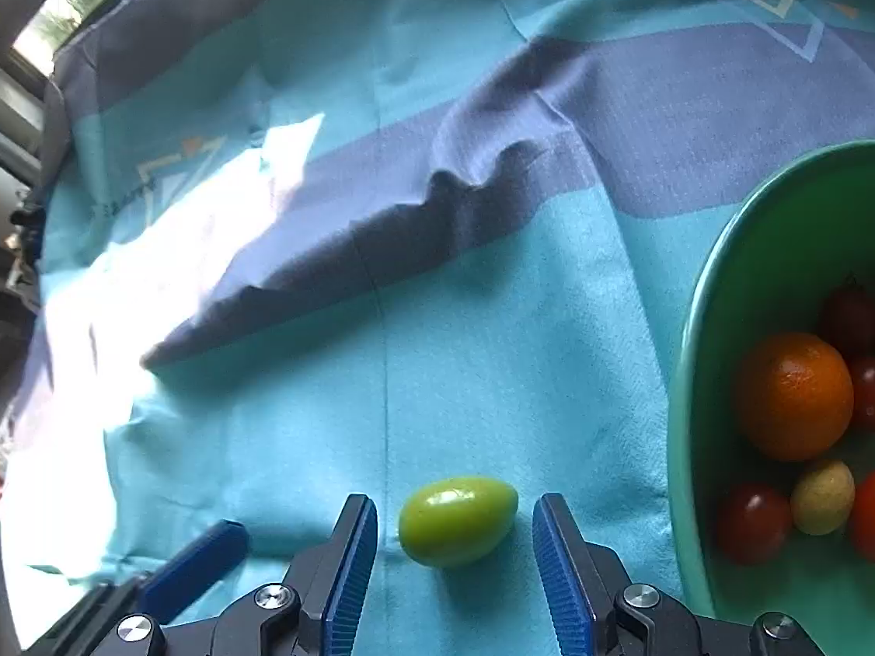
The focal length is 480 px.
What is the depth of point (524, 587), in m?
0.166
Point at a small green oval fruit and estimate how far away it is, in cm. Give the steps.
Location: (458, 531)
Edges: (397, 530), (516, 513)
Span in pixels = √((516 − 397)² + (530 − 513)²) = 120 px
True span ≈ 4.3 cm
Depth = focal length × true span ÷ span in pixels = 480 × 4.3 ÷ 120 = 17.2 cm
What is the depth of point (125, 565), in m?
0.214
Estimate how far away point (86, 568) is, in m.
0.268
